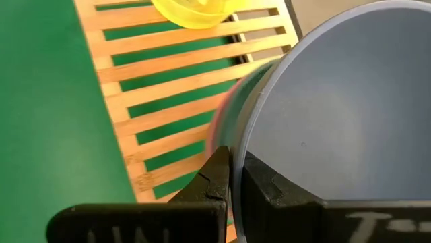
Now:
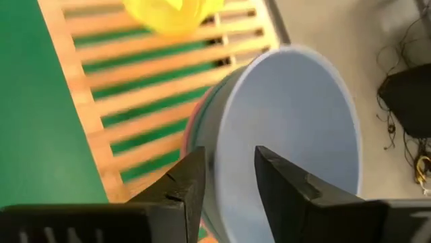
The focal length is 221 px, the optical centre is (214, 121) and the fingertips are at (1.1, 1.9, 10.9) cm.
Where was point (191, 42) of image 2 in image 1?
[213, 38]
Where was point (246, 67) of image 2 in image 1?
[282, 58]
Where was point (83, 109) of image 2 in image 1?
[111, 101]
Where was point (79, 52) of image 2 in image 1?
[109, 47]
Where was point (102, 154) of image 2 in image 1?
[127, 142]
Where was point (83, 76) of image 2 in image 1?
[112, 70]
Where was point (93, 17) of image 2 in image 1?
[122, 10]
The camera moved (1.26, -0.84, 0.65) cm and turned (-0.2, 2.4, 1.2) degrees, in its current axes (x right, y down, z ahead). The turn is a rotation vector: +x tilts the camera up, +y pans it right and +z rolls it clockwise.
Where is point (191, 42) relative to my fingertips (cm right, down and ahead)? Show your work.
Match in image 1: (213, 38)
Lens distortion: small
With the camera's turn undone = (213, 38) rotated by (0.2, -2.4, -1.2) degrees = (202, 37)
Parallax in x = 202 − 191 = 11 px
Pixels from centre = 202 − 214 = -12 px
Depth = (focal length × move right − pixels from centre × move ahead) ÷ parallax = (221 × 1.26 − (-12) × 0.65) ÷ 11 = (278.46 − (-7.8)) ÷ 11 = 286.26 ÷ 11 = 26.0 cm
Right of the camera = (x − centre x) × depth ÷ focal length = (191 − 214) × 26.0 ÷ 221 = -2.7 cm
Down from the camera = (y − centre y) × depth ÷ focal length = (42 − 121) × 26.0 ÷ 221 = -9.3 cm
Offset = (right, down, depth) − fingertips = (-2.7, -9.3, 26.0) − (1.1, 1.9, 10.9) = (-3.8, -11.2, 15.1) cm
Is that point where the fingertips would close? no
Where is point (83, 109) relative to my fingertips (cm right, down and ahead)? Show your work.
Match in image 1: (111, 101)
Lens distortion: small, but there's too little parallax to triangulate reliably
Depth ≈ 20.2 cm
Right of the camera = (x − centre x) × depth ÷ focal length = (83 − 214) × 20.2 ÷ 221 = -12.0 cm
Down from the camera = (y − centre y) × depth ÷ focal length = (109 − 121) × 20.2 ÷ 221 = -1.1 cm
Offset = (right, down, depth) − fingertips = (-12.0, -1.1, 20.2) − (1.1, 1.9, 10.9) = (-13.1, -3.0, 9.3) cm
Is that point where the fingertips would close? no
